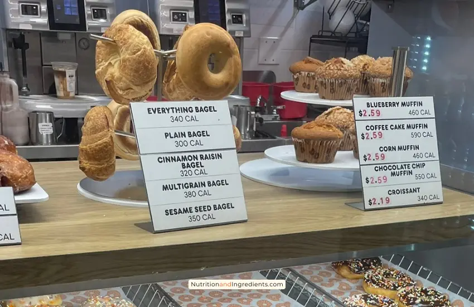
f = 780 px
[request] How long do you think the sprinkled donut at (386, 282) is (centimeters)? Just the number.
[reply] 10
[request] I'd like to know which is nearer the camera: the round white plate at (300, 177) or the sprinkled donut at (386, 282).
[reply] round white plate
